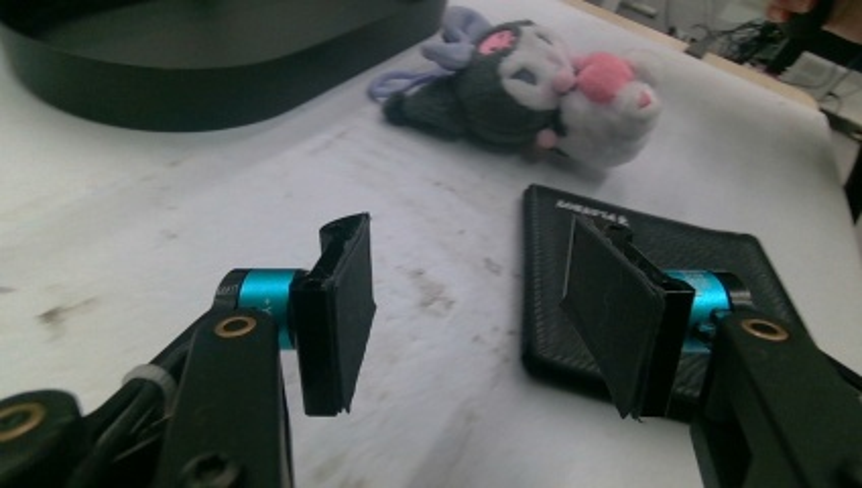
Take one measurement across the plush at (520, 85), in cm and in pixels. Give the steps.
Real span ≈ 11.2 cm
Opposite edges: (433, 68), (658, 113)
Span in pixels = √((658 - 433)² + (113 - 68)²) = 229 px
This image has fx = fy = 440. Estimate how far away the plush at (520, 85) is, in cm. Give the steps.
Depth = focal length × real span / span in pixels = 440 × 11.2 / 229 = 21.5 cm
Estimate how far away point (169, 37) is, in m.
0.25
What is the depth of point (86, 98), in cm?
17.9
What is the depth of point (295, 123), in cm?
21.9
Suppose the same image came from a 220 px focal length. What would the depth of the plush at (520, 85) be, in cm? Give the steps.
Depth = focal length × real span / span in pixels = 220 × 11.2 / 229 = 10.8 cm
